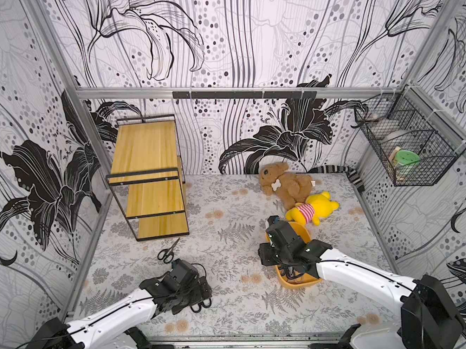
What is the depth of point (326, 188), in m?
1.188
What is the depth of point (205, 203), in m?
1.132
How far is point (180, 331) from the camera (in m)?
0.807
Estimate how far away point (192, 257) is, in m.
0.965
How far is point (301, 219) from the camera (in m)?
1.001
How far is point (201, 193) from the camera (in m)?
1.170
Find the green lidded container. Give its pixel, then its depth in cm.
(404, 157), 80.9 cm
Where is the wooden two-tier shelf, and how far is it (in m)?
(149, 190), 0.949 m
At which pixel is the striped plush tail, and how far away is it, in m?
(354, 177), 1.233 m
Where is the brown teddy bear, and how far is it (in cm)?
(292, 189), 103.4 cm
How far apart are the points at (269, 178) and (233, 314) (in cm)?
57.0
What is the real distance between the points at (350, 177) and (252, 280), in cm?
72.8
